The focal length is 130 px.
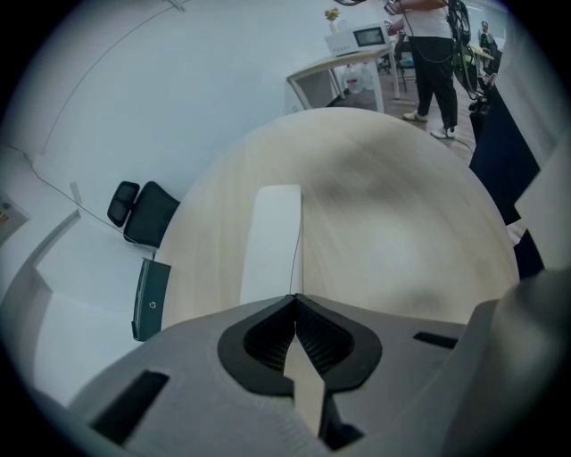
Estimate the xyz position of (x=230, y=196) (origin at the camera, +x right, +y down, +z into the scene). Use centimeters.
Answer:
(-12.4, -6.8, 27.1)

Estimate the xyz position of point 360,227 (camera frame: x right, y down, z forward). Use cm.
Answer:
(6.7, -0.1, 11.8)

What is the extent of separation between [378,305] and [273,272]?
100 millimetres

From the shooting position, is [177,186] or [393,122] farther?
[177,186]

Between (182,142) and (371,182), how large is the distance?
132.2 centimetres

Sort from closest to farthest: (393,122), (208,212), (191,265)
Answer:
1. (393,122)
2. (191,265)
3. (208,212)

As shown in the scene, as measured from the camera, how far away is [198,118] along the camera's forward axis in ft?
2.58

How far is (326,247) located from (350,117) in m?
0.24

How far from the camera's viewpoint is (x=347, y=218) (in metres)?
0.13

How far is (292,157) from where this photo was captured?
217 mm

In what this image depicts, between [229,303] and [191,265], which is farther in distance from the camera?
[191,265]

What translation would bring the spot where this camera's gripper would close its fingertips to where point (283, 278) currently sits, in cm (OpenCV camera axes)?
(-1.4, -0.2, 2.2)

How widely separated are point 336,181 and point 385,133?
0.368 feet

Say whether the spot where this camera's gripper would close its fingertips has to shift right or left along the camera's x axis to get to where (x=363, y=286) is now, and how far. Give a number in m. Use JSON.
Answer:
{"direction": "right", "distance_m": 0.053}

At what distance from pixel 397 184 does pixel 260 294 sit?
18.2 cm

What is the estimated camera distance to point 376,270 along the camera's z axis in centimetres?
9.7

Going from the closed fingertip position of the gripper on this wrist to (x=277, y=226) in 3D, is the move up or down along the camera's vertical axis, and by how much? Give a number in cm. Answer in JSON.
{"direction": "up", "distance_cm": 5.6}

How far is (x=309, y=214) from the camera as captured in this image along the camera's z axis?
15.2 centimetres

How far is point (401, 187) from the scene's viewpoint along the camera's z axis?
0.11 metres

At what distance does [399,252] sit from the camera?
0.303 ft

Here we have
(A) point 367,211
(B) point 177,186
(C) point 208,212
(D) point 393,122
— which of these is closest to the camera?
(A) point 367,211

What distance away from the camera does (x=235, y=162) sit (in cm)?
35.7

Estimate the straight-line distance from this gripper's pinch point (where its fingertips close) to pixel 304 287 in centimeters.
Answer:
1.3

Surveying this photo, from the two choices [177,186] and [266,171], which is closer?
[266,171]

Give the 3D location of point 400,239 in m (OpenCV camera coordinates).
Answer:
(0.094, 0.010, 0.095)

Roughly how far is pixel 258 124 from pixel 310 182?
1384 mm

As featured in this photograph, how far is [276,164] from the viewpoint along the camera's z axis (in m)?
0.23
